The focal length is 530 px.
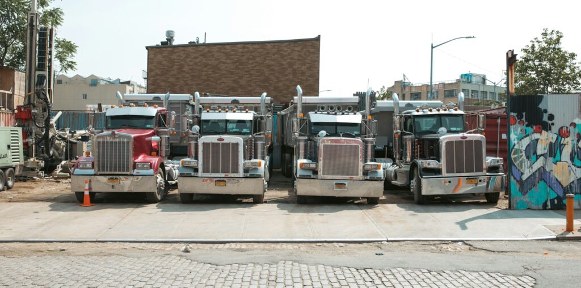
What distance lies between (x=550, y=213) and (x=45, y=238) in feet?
38.2

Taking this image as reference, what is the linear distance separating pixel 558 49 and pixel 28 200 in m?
29.2

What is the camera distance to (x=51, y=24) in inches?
1524

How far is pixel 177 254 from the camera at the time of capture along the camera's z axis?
9125 mm

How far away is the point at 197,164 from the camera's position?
15.0m

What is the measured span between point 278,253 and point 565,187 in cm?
870

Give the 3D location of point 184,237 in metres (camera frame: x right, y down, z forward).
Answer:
(-2.14, 1.88, 10.77)

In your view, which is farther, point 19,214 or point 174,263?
point 19,214

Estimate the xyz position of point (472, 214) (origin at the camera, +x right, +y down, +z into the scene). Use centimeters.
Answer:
(453, 176, 1329)

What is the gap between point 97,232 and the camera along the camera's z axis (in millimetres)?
11289

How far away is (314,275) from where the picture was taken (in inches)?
291

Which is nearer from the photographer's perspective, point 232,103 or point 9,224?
point 9,224

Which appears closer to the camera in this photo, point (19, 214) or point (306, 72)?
point (19, 214)

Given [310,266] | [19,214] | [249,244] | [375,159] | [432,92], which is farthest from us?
[432,92]

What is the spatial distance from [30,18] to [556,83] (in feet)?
95.0

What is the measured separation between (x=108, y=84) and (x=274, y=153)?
53522 mm

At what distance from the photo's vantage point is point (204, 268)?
7871 millimetres

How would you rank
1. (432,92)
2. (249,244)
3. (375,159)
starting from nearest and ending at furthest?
(249,244)
(375,159)
(432,92)

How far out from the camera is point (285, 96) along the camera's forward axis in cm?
3509

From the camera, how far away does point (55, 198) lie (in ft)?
55.1

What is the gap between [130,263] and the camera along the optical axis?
27.1 ft

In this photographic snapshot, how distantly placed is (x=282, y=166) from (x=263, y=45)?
13.7 m

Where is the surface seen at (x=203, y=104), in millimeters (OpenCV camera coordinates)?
(-3304, -1506, 20375)
